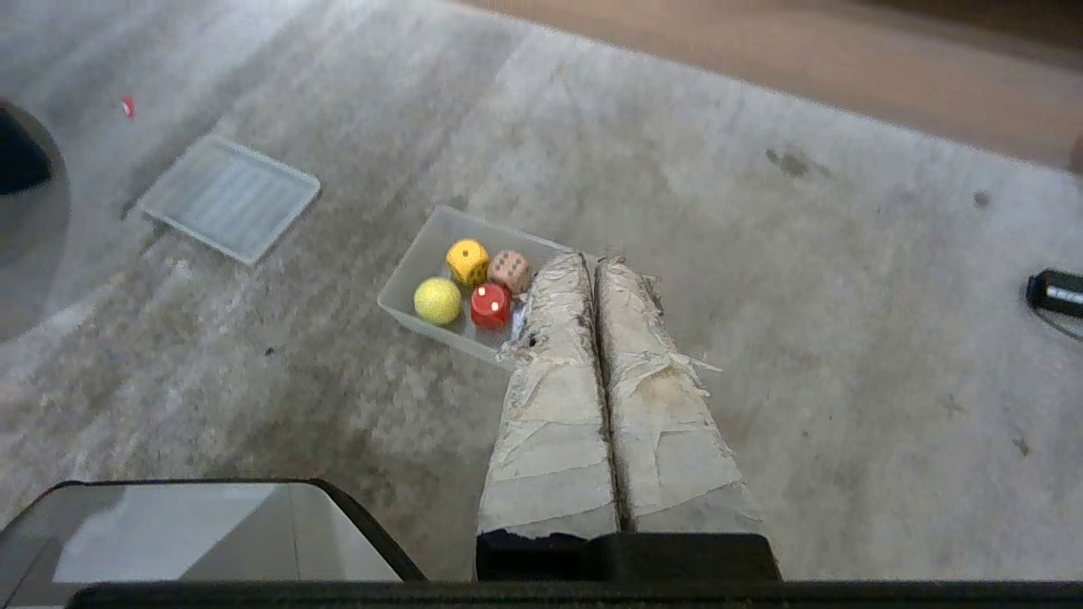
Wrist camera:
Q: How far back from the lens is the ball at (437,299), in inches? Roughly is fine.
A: Approximately 29 inches.
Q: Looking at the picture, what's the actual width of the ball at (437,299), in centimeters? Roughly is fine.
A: Somewhere near 6 centimeters.
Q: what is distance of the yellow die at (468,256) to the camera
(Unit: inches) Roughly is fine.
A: I'd say 30 inches.
